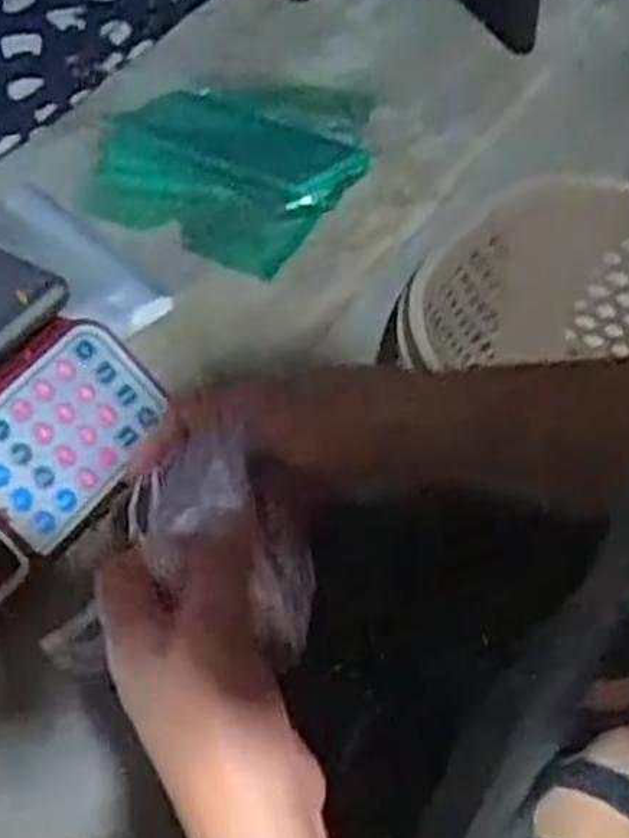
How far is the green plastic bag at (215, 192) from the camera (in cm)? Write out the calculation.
Opposite edges: (92, 170), (368, 170)
True size ≈ 22.0 cm
Size in the image = 368 - 92 = 276 px
Focal length ≈ 1040 px
Distance = focal length * true size / size in the image = 1040 * 22.0 / 276 = 82.9 cm
